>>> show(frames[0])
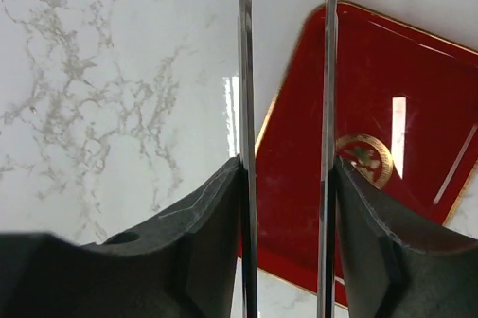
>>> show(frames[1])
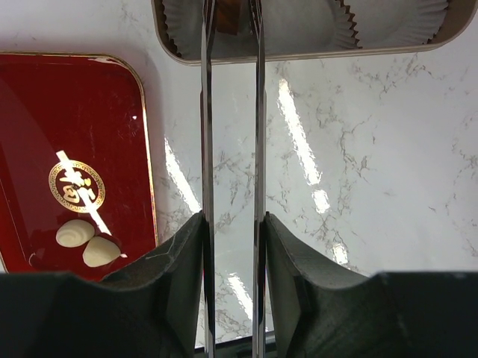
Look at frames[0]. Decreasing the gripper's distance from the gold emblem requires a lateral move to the right.
